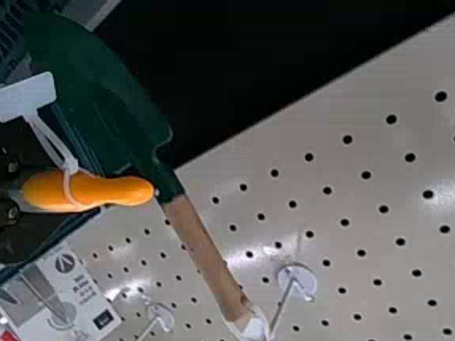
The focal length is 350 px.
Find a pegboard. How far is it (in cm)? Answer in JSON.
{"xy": [377, 185], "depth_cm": 24.1}
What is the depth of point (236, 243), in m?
0.307
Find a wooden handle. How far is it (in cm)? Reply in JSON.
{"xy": [178, 211], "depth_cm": 20.4}
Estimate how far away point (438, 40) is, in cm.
19.6
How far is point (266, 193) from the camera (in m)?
0.276
